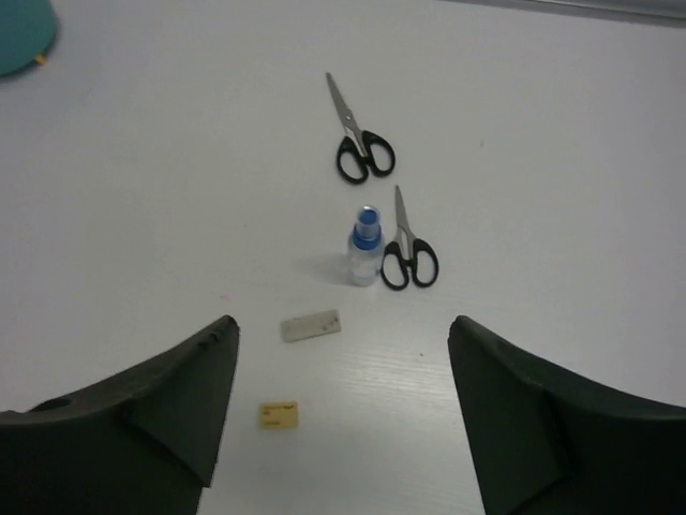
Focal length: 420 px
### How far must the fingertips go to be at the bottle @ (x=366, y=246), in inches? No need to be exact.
Measured from the fingertips, the bottle @ (x=366, y=246) is 7 inches away.

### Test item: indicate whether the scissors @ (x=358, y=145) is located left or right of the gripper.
Aligning the TCP with the scissors @ (x=358, y=145) requires a shift to the right.

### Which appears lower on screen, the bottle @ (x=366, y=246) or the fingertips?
In the shot, the fingertips appear lower than the bottle @ (x=366, y=246).

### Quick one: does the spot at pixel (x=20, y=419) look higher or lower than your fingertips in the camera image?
The spot at pixel (x=20, y=419) is lower in the camera image.

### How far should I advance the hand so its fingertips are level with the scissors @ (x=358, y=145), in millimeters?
The remaining forward travel before the fingers are even with the scissors @ (x=358, y=145) is 325 millimeters.

